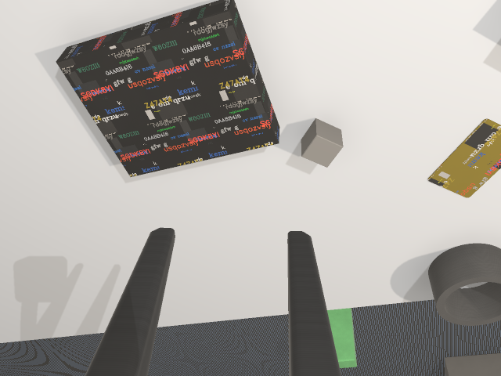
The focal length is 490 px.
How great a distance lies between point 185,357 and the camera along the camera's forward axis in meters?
2.483

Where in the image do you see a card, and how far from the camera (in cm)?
[478, 159], 48.0 cm

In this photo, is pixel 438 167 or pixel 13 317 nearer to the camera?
pixel 438 167

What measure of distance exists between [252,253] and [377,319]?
172.3cm

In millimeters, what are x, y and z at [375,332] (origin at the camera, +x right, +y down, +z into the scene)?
(569, 654, 2223)

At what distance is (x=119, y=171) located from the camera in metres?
0.526

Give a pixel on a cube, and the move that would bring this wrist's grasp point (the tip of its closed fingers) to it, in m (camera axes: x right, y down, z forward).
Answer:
[321,142], offset (0.070, -0.053, 0.315)

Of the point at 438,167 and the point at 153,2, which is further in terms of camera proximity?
the point at 438,167

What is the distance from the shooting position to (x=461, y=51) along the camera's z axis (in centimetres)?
40.9

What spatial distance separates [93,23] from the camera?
1.371 feet

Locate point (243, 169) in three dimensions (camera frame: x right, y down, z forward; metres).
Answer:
(-0.007, -0.019, 0.512)

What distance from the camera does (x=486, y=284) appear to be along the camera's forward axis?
60.5 centimetres

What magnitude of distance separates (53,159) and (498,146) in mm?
446

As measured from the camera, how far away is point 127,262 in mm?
628

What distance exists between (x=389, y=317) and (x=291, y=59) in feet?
6.329

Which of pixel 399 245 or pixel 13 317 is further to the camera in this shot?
pixel 13 317

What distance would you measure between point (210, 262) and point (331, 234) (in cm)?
15.6

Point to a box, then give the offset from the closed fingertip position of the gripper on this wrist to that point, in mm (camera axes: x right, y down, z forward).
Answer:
(175, 89), offset (-59, -96, 289)

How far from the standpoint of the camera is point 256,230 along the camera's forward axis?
57.2 centimetres

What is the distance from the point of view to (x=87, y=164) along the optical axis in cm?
52.3
